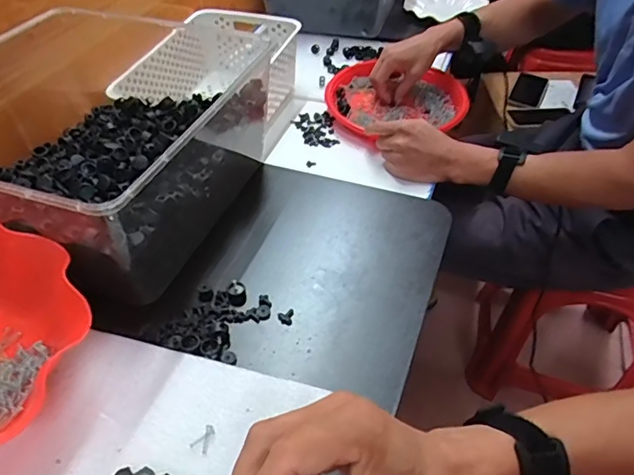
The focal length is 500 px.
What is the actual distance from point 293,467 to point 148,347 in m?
0.225

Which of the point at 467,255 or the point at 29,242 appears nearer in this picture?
the point at 29,242

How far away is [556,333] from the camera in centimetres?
139.0

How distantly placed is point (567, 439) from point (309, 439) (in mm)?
177

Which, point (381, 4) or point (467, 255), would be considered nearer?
point (467, 255)

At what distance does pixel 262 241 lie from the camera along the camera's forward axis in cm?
52.9

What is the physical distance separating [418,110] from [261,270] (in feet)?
1.773

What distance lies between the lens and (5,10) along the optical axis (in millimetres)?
584

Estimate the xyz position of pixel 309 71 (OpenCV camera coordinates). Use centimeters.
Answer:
(-1.4, -33.4, 100.5)

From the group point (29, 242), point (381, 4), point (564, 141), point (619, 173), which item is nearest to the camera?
point (29, 242)

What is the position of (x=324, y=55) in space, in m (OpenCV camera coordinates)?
(0.017, -0.390, 1.074)

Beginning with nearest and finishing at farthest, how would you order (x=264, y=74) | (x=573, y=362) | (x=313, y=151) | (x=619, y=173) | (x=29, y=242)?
1. (x=29, y=242)
2. (x=264, y=74)
3. (x=619, y=173)
4. (x=313, y=151)
5. (x=573, y=362)

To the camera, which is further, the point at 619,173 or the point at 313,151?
the point at 313,151

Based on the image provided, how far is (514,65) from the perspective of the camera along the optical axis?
5.459ft

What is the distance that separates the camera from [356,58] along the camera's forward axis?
3.480 ft

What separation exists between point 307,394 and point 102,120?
1.501 feet

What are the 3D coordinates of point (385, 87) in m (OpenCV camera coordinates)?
(0.125, -0.273, 0.913)

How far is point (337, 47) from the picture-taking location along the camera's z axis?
3.661 ft

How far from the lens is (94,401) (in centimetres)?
38.9

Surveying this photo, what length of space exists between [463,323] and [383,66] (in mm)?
902

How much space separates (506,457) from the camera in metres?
0.296

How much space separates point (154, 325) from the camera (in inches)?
17.26

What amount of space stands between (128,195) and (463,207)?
2.361 feet
